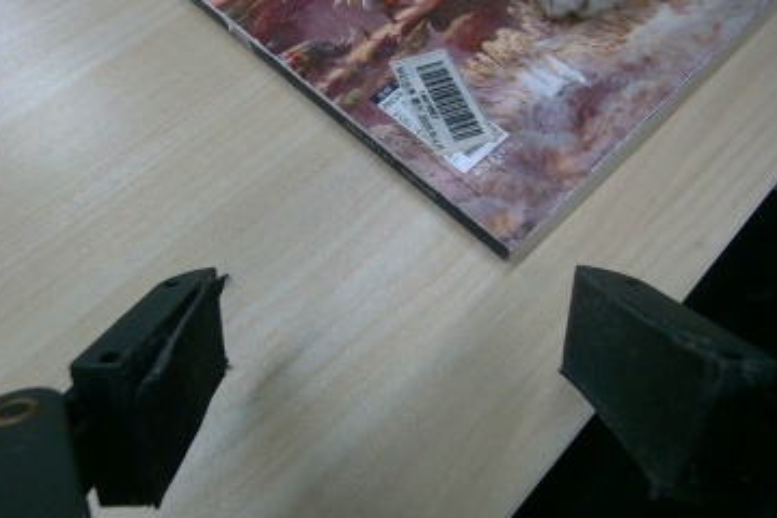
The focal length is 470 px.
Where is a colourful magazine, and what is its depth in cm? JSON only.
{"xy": [501, 100], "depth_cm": 14.2}
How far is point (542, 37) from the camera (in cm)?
15.3
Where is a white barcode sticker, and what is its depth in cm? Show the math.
Location: (447, 113)
Opposite edges: (414, 113), (468, 89)
Size in pixels = √((468 - 414)² + (113 - 89)²) = 59 px
Real size ≈ 1.9 cm
Distance = focal length · real size / size in pixels = 470 · 1.9 / 59 = 15.1 cm
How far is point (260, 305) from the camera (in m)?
0.125
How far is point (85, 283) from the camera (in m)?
0.130
